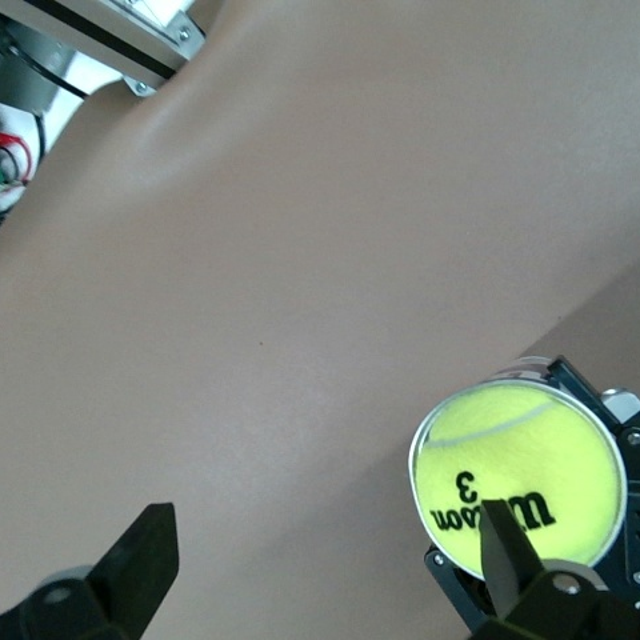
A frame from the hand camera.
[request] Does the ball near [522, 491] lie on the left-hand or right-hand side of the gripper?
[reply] right
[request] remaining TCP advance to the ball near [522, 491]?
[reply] 0.022 metres
